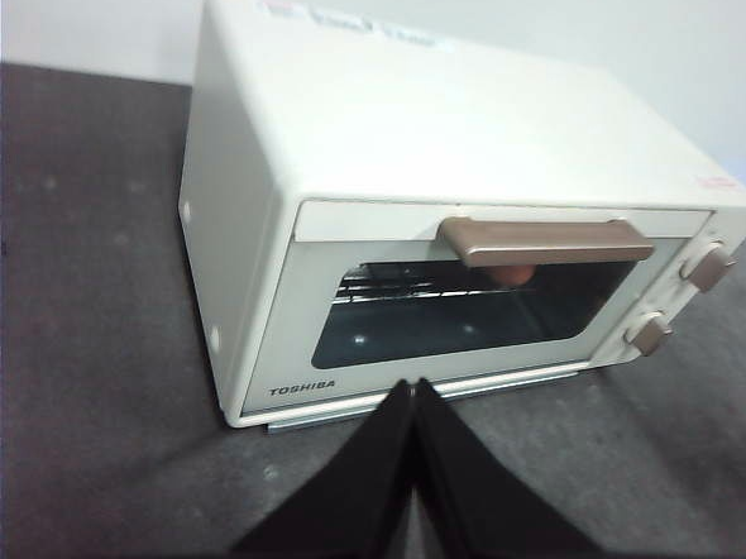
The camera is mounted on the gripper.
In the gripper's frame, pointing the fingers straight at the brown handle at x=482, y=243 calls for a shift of 3 cm to the right and 2 cm down.
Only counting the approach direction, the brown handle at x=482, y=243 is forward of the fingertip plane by 16 cm.
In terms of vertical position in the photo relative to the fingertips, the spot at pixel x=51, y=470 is further down.
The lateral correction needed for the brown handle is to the right.
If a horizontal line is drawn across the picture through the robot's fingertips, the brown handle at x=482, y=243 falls above it.
